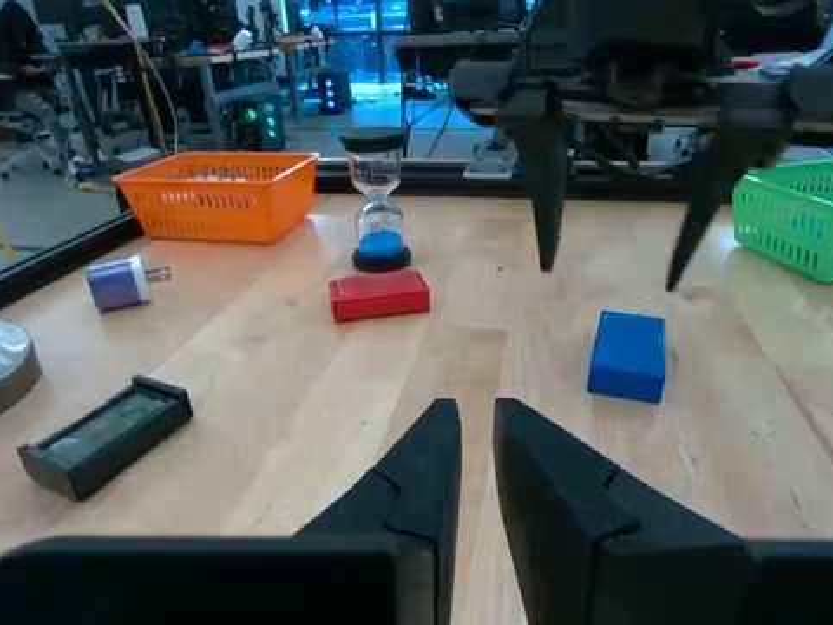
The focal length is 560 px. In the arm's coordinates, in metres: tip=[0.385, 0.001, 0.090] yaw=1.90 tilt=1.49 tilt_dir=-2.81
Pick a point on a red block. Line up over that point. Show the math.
Red block: at (379, 297)
Where the gripper would land: below the picture
Gap right in the picture ≈ -0.039 m
Gap up in the picture ≈ 0.232 m
Picture right, in the arm's axes = (cos(yaw), sin(yaw)) = (cos(1.90), sin(1.90)) = (-0.323, 0.946)
Picture up, in the arm's axes = (-sin(yaw), cos(yaw)) = (-0.946, -0.323)
Move = gap right · picture right + gap up · picture up = -0.039 · (-0.323, 0.946) + 0.232 · (-0.946, -0.323) = (-0.207, -0.112) m
Goal = tip + move = (0.385, 0.001) + (-0.207, -0.112) = (0.178, -0.111) m
Length of the move = √((-0.207)² + (-0.112)²) = 0.235 m
Lined up before moving (within 0.02 m)? 0.235 ≥ 0.02, so no
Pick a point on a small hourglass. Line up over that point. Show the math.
Small hourglass: at (377, 219)
Where the gripper would land: below the picture
Gap right in the picture ≈ -0.045 m
Gap up in the picture ≈ 0.317 m
Picture right, in the arm's axes = (cos(yaw), sin(yaw)) = (cos(1.90), sin(1.90)) = (-0.323, 0.946)
Picture up, in the arm's axes = (-sin(yaw), cos(yaw)) = (-0.946, -0.323)
Move = gap right · picture right + gap up · picture up = -0.045 · (-0.323, 0.946) + 0.317 · (-0.946, -0.323) = (-0.285, -0.145) m
Goal = tip + move = (0.385, 0.001) + (-0.285, -0.145) = (0.100, -0.144) m
Length of the move = √((-0.285)² + (-0.145)²) = 0.320 m
Lined up before moving (within 0.02 m)? 0.320 ≥ 0.02, so no
